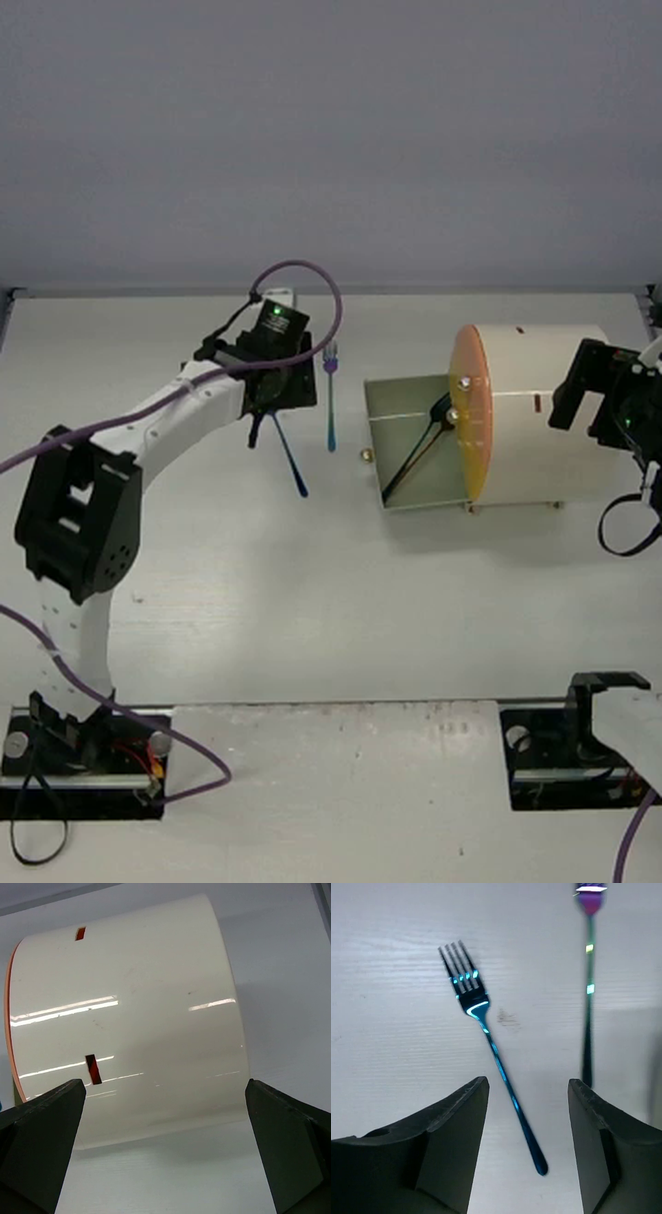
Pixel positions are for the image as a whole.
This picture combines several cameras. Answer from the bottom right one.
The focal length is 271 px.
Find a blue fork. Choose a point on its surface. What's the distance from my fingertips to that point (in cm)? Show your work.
Where the fingertips would meet: pixel (527, 1083), depth ≈ 14.9 cm
Blue fork: pixel (489, 1042), depth ≈ 22.9 cm
Ahead = object depth − fingertip depth = 22.9 − 14.9 = 8.0 cm
Right of the fingertips ≈ -3.6 cm
Down from the fingertips ≈ -2.6 cm
Total distance = √(ahead² + right² + down²) = √(8.0² + (-3.6)² + (-2.6)²) = 9.1 cm
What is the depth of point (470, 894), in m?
0.209
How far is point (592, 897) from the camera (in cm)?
22.1
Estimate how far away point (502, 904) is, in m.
0.213
